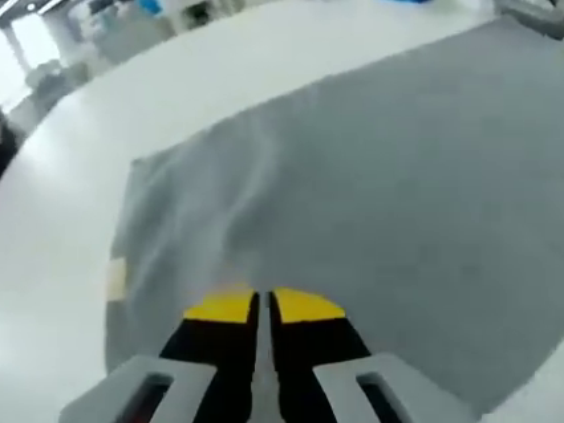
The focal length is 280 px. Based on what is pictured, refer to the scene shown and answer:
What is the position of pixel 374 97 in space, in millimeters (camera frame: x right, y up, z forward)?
(101, 118, 271)

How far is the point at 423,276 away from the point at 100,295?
232mm

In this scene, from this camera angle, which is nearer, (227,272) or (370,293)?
(370,293)

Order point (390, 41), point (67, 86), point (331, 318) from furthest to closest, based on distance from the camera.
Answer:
point (67, 86) → point (390, 41) → point (331, 318)

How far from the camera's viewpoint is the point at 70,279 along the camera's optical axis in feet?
0.661

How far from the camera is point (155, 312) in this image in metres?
0.170

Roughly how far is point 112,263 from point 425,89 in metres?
0.356

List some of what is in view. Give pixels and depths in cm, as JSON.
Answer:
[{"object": "white worktop", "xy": [89, 206], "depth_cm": 26.8}]

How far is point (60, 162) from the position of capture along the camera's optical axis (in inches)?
14.95

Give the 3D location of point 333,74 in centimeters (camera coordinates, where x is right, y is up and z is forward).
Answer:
(6.9, 17.1, 32.4)

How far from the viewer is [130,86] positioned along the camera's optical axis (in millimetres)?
536

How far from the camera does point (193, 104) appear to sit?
36.7 centimetres

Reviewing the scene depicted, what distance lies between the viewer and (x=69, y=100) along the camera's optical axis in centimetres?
71.9

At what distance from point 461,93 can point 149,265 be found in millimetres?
344

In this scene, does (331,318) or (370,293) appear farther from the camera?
(370,293)

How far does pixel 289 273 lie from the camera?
172 millimetres

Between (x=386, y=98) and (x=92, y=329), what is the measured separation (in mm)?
344

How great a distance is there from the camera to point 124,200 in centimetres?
25.8
